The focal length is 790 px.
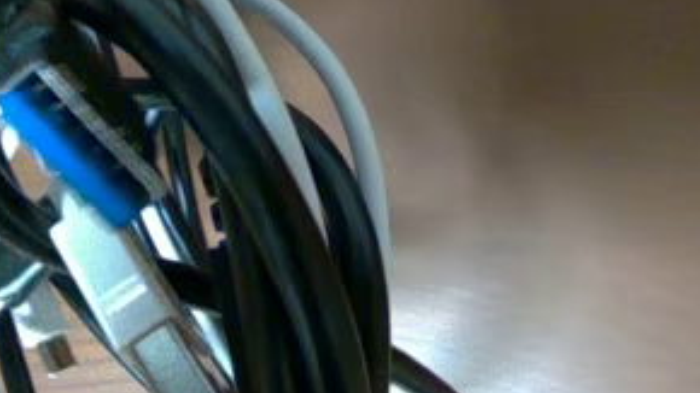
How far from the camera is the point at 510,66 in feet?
0.577

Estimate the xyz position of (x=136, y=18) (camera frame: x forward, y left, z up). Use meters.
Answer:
(0.080, 0.022, 0.018)

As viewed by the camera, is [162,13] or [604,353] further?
[604,353]

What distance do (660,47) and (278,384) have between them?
0.126m

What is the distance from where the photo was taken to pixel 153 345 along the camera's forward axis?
0.083 meters

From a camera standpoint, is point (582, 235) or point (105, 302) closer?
point (105, 302)

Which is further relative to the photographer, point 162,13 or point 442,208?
point 442,208

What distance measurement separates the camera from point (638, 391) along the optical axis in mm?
173

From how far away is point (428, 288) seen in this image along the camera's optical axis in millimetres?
182

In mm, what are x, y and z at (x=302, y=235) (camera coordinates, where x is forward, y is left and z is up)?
(80, 5, -4)

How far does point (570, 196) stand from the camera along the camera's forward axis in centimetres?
17.4

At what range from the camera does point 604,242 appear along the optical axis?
173 mm

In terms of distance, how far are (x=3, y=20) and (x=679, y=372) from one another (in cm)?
15.1

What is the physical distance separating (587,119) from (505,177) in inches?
0.84

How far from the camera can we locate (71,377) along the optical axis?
20.3cm

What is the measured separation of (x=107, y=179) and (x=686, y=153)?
5.14 inches

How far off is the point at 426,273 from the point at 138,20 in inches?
4.52

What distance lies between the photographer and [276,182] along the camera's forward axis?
7.9cm

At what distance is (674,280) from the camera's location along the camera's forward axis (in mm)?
170

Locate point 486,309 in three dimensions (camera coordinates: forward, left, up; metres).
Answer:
(0.179, -0.031, -0.026)

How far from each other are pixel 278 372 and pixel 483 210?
0.106 m
